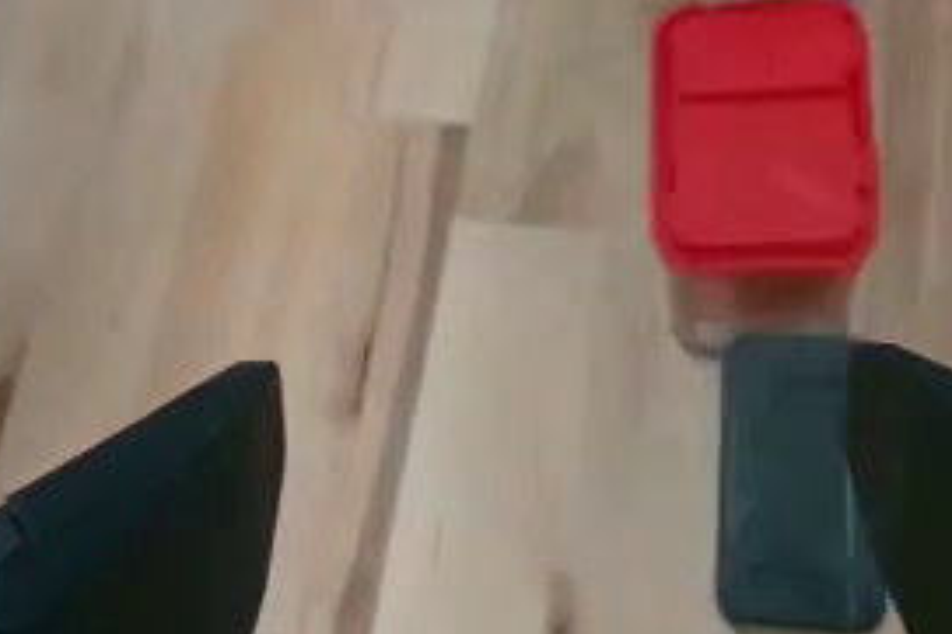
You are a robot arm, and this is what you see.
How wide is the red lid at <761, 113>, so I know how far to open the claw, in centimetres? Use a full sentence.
The red lid at <761, 113> has a width of 4.6 cm.

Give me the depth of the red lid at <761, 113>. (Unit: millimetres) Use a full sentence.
The range from the camera to the red lid at <761, 113> is 248 mm.

